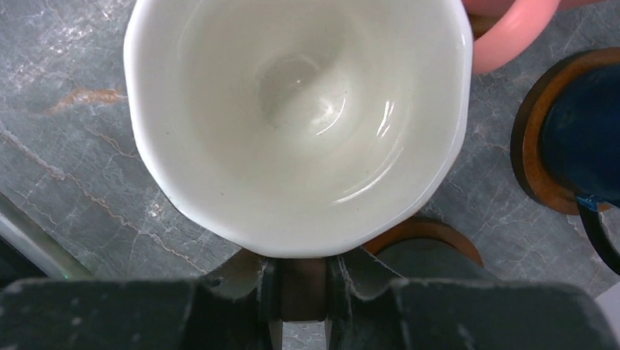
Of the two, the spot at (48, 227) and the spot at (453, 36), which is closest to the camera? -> spot at (453, 36)
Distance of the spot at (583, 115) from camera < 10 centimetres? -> No
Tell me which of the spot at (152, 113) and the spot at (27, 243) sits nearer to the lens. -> spot at (152, 113)
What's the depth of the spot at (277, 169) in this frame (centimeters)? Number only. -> 11.1
